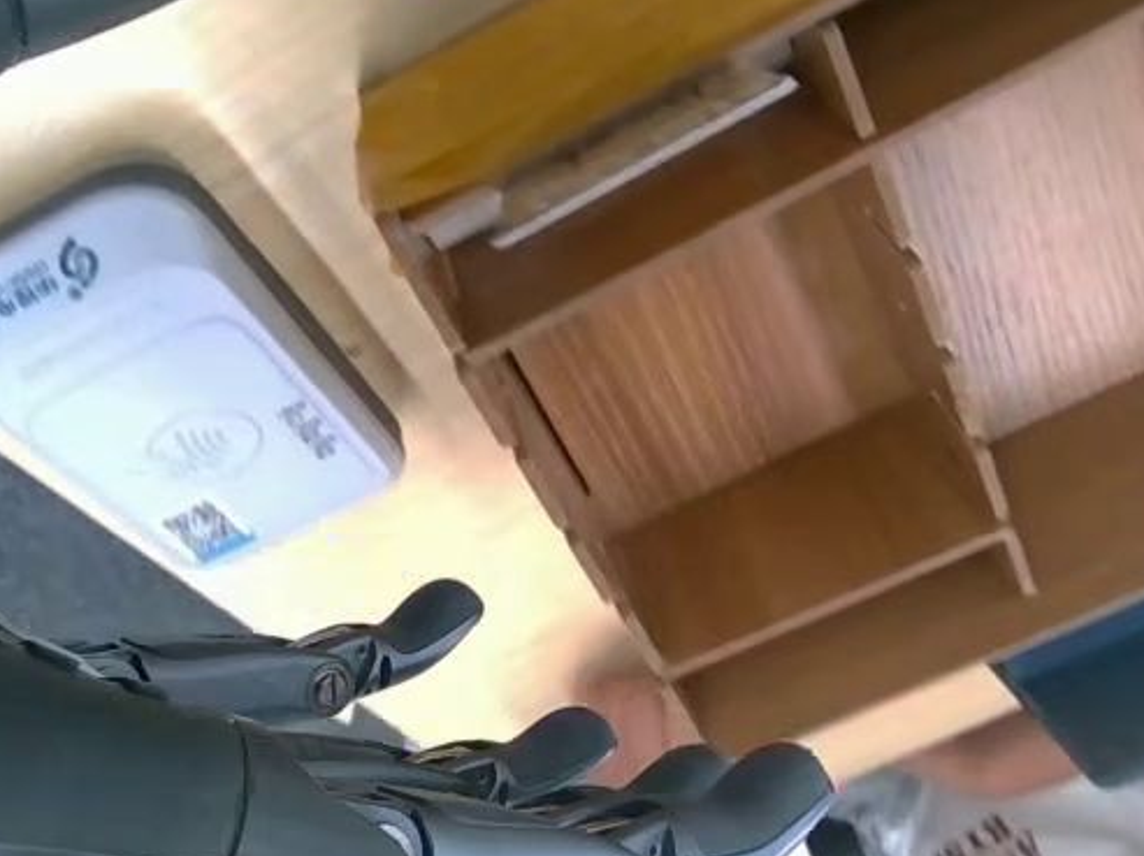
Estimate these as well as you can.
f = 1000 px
Can you estimate how long the white rounded-rectangle card reader is? In cm, please. Leave out the unit.
12.8
Work out how far the white rounded-rectangle card reader is from the camera's viewpoint. In cm, please. Leave out the unit.
28.7
the white rounded-rectangle card reader how wide
In cm, please. Leave out the unit.
9.1
